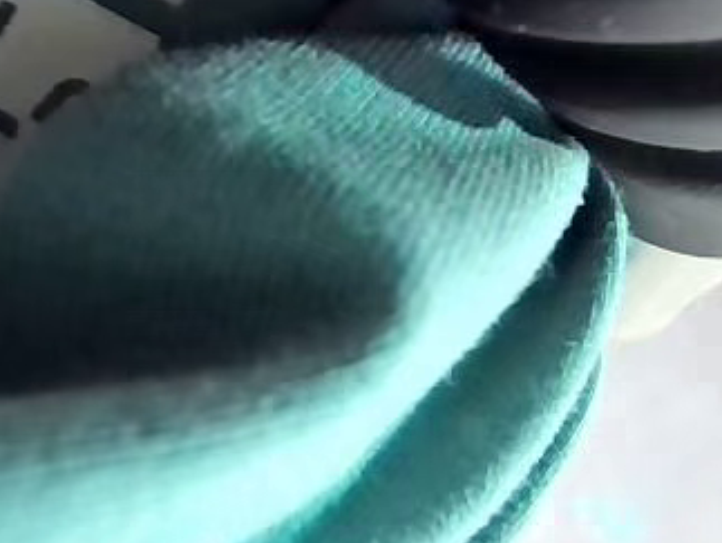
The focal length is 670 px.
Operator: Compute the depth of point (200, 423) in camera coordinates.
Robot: 4.2 cm
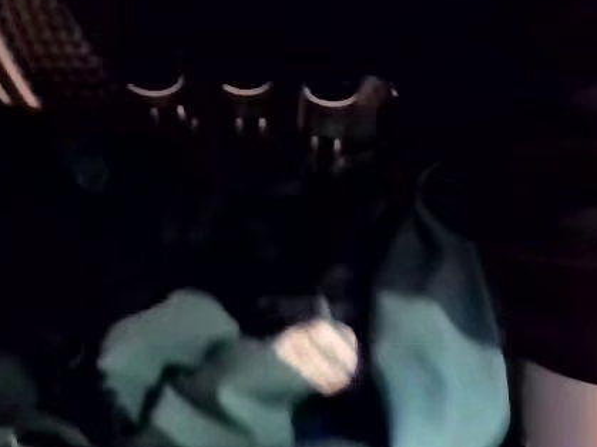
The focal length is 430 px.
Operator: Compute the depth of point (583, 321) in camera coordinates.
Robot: 5.3 cm
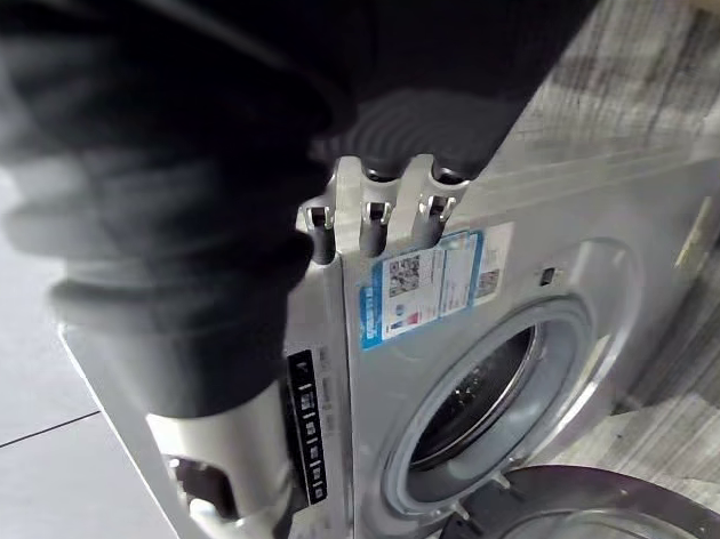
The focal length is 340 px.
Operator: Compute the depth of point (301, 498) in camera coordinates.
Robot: 28.1 cm
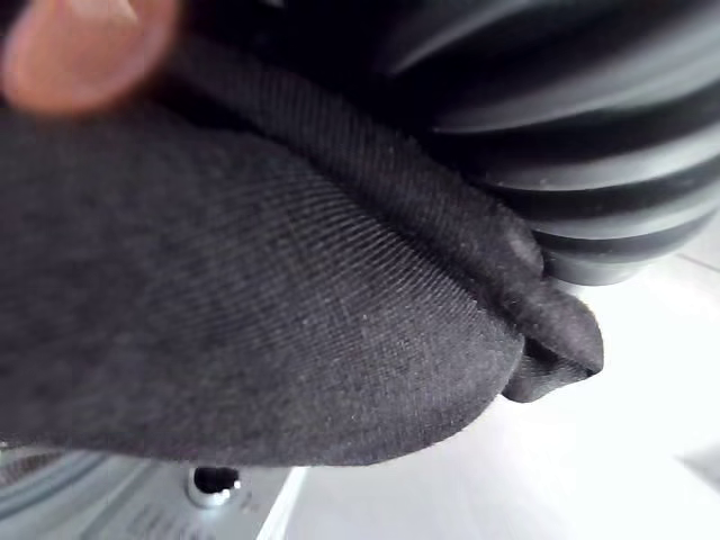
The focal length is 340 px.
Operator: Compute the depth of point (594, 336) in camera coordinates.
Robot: 7.4 cm
